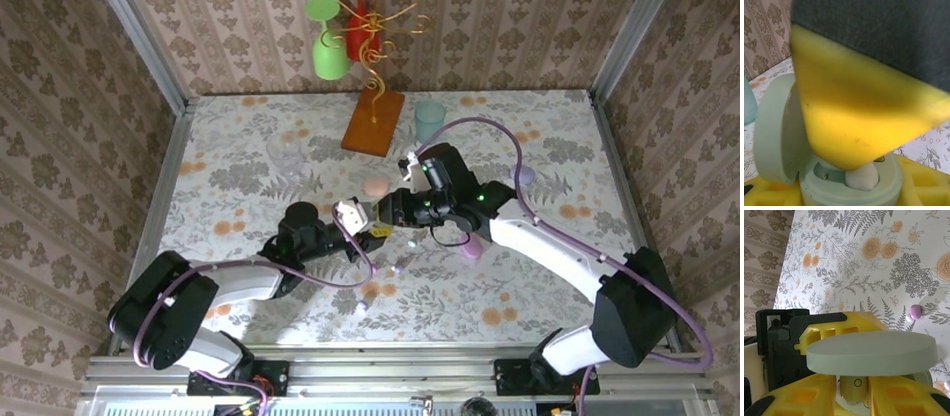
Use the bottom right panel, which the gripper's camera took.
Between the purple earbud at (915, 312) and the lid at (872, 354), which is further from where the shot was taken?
The purple earbud is the more distant one.
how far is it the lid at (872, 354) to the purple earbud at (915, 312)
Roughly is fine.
Approximately 20 centimetres.
